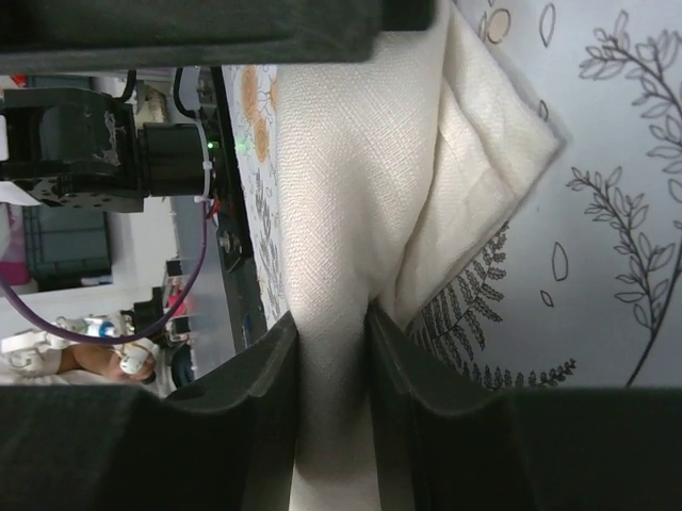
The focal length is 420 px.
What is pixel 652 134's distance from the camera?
0.243ft

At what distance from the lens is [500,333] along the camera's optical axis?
11.0cm

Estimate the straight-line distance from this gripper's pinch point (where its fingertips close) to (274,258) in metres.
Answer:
0.132

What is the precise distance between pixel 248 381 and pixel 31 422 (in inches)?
1.96

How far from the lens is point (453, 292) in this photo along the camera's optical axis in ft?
0.411

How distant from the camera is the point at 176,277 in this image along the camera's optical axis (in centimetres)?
78.9

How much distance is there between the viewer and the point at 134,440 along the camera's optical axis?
3.3 cm

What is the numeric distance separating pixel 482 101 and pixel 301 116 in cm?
4.8

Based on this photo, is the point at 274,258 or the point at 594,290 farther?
the point at 274,258

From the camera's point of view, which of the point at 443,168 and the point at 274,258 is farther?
the point at 274,258

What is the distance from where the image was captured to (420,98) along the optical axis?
110mm

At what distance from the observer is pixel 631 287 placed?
0.080 m

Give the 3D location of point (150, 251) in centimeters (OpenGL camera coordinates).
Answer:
(-97.2, 4.3, -212.6)

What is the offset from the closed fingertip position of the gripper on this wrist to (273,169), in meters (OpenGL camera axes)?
(-0.040, 0.074, -0.107)

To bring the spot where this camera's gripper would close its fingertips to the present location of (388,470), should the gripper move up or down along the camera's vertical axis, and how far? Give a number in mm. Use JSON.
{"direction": "down", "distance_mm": 23}

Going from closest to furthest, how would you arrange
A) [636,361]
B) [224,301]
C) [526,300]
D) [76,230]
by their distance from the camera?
[636,361], [526,300], [224,301], [76,230]

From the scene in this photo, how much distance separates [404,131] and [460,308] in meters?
0.053

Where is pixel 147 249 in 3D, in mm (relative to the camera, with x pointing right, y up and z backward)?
(-986, 54, -2122)

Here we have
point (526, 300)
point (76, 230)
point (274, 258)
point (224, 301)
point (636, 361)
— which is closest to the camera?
point (636, 361)

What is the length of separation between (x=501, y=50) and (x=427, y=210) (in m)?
0.044

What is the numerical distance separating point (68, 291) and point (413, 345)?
2.323 meters

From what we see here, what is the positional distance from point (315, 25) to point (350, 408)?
101 millimetres

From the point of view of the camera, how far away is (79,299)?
6.599 feet

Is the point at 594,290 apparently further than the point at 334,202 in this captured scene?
No

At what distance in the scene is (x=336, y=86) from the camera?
11.2 cm

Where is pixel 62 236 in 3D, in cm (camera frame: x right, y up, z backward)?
(-135.2, 11.3, -200.8)

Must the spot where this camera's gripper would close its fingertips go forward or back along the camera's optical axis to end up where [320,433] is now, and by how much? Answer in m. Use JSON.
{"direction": "back", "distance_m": 0.026}
